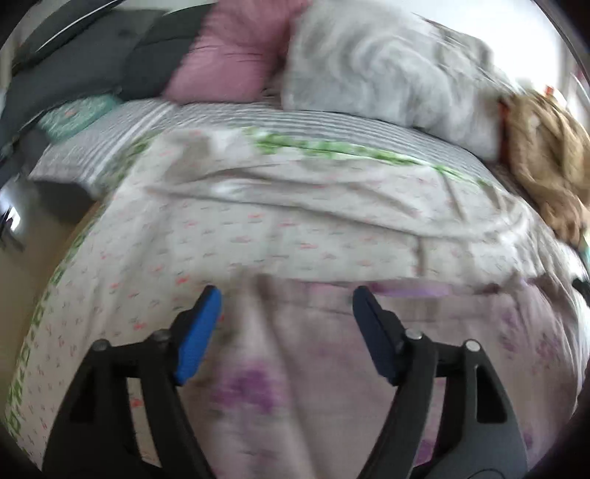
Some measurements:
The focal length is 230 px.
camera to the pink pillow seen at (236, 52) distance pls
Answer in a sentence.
Relative to the camera, the pink pillow seen at (236, 52) sits at a depth of 22.5 inches.
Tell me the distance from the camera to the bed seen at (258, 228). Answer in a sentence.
The estimated depth of the bed seen at (258, 228) from the camera is 11.1 inches.
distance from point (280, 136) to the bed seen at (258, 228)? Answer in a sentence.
In the real scene, point (280, 136) and the bed seen at (258, 228) are separated by 6.8 inches, point to point.
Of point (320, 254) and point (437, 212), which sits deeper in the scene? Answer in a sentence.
Of the two, point (320, 254) and point (437, 212), the farther is point (437, 212).
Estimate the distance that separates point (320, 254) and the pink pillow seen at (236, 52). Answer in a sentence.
The distance from point (320, 254) to the pink pillow seen at (236, 52) is 29.0 inches.
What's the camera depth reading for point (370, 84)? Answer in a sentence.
The photo places point (370, 84) at a depth of 17.9 inches.
